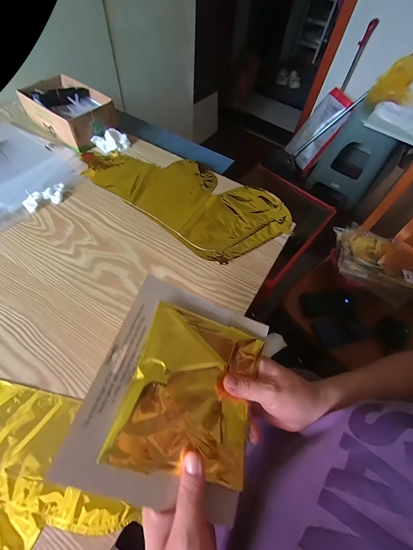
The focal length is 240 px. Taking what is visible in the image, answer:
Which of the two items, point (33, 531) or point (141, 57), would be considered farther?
point (141, 57)

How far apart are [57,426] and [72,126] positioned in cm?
56.0

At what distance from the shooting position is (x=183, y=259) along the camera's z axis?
417mm

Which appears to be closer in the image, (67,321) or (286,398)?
(286,398)

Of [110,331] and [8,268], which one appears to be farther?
[8,268]

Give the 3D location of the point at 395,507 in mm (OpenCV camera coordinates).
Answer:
(123, 152, 156)

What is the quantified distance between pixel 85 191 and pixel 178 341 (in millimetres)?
407

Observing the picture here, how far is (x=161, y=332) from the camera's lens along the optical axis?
9.61 inches

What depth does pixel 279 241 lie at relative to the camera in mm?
452

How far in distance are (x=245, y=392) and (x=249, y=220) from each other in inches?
12.49

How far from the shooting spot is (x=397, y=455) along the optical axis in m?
0.17

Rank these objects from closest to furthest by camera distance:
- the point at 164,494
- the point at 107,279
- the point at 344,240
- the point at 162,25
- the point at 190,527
the point at 190,527 < the point at 164,494 < the point at 107,279 < the point at 344,240 < the point at 162,25

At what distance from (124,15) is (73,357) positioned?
122.6cm

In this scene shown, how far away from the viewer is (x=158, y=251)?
16.62 inches

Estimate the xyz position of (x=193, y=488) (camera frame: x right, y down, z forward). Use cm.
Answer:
(-1.1, 17.3, 19.3)

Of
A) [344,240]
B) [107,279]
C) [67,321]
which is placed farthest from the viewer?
[344,240]

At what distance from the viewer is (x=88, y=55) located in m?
0.82

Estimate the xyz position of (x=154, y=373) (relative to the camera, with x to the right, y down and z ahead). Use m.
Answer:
(-0.050, 0.095, 0.228)

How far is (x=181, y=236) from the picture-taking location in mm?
442

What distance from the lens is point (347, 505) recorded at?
0.17 metres

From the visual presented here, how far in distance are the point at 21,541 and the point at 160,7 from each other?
1458 millimetres

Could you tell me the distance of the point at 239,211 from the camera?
476mm

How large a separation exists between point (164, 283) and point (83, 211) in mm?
292
